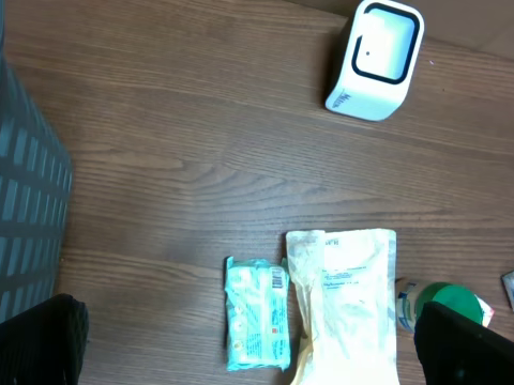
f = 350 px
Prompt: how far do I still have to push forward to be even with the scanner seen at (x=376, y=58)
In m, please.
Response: 0.372

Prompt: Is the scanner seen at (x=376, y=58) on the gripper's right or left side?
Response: right

